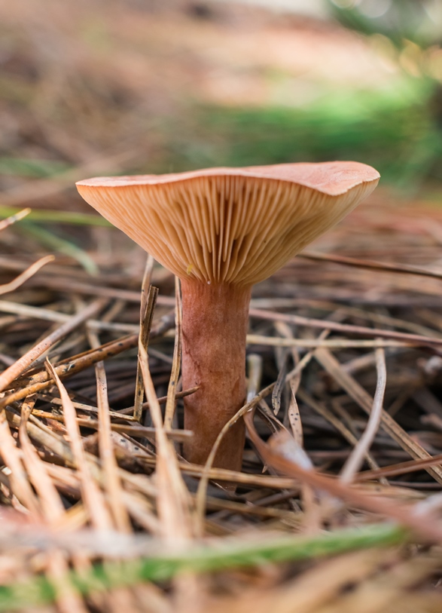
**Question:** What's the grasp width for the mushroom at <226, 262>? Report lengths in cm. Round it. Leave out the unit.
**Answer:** 6

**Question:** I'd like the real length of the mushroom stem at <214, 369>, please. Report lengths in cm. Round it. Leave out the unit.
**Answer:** 4

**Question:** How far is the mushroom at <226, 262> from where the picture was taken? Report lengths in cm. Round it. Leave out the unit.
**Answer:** 13

